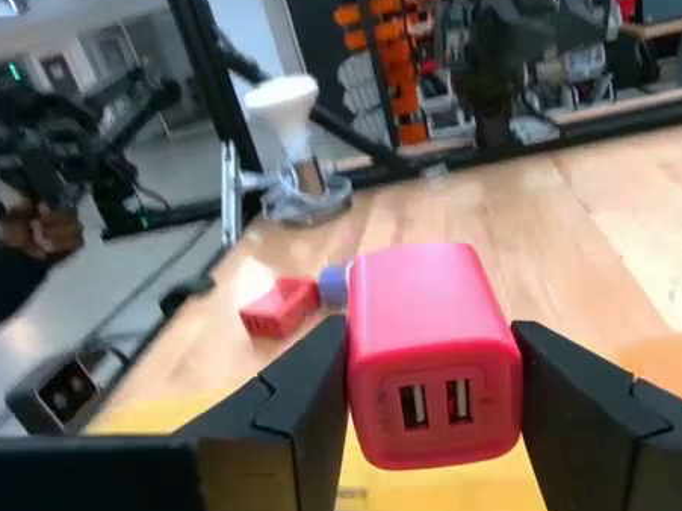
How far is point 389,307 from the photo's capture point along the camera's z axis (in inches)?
3.74

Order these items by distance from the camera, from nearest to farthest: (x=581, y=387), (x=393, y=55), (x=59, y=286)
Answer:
(x=581, y=387) < (x=393, y=55) < (x=59, y=286)

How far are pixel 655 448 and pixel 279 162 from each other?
622mm

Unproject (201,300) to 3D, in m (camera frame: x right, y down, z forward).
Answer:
(-0.142, 0.046, 0.521)

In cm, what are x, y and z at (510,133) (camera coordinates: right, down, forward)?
(22.9, -16.4, 64.3)

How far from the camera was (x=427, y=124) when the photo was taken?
2.413 metres

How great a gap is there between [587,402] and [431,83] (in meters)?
2.462

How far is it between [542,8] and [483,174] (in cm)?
22.9

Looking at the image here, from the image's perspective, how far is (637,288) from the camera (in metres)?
0.332

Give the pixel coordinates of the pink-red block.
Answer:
(431, 333)

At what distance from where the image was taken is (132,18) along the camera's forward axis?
492.7cm

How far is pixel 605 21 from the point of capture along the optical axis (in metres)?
0.438

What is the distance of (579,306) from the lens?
33.5 cm

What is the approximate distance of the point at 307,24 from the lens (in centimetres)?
350.4

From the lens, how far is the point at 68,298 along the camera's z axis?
9.959 feet

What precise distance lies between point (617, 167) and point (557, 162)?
79 mm

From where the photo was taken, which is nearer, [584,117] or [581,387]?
[581,387]

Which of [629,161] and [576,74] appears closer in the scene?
[629,161]
